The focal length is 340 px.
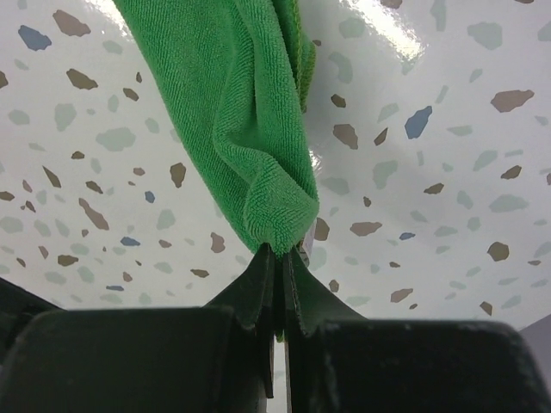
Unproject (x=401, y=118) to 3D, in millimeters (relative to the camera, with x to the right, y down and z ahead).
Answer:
(74, -58, 208)

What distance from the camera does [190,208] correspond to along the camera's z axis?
0.253m

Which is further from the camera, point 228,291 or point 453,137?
point 453,137

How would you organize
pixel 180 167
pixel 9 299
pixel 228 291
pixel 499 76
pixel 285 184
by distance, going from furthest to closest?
pixel 9 299, pixel 180 167, pixel 499 76, pixel 285 184, pixel 228 291

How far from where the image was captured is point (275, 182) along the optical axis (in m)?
0.148

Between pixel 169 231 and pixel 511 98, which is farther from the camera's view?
pixel 169 231

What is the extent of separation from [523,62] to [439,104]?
0.047 metres

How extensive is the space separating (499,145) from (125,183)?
255 mm

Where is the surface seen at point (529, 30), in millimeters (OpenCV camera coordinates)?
(132, -97, 180)

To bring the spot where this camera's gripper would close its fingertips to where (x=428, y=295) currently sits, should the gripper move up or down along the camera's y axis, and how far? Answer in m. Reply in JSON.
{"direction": "down", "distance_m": 0.051}

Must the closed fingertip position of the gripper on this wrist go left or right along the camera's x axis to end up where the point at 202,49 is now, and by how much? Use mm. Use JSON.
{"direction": "left", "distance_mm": 42}

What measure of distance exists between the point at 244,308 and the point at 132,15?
0.575 feet

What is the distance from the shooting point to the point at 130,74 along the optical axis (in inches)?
8.13

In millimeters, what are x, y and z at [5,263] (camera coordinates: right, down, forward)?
(-244, 46, 295)

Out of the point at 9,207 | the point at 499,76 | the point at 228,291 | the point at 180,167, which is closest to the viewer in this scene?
the point at 228,291

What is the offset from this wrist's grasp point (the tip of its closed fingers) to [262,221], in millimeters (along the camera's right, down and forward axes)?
(-7, -14, -6)

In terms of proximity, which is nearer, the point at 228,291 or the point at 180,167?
the point at 228,291

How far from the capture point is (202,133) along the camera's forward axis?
0.190m

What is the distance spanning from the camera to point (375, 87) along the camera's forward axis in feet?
0.657

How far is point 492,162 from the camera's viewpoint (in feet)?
0.714

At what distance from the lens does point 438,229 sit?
0.246 metres

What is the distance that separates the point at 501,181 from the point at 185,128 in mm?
206

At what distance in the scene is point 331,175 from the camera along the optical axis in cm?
23.1

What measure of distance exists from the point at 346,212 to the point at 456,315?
0.142 meters

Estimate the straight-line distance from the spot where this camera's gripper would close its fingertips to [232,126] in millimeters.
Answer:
67

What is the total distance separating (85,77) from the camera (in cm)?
21.0

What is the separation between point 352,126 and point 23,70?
0.686ft
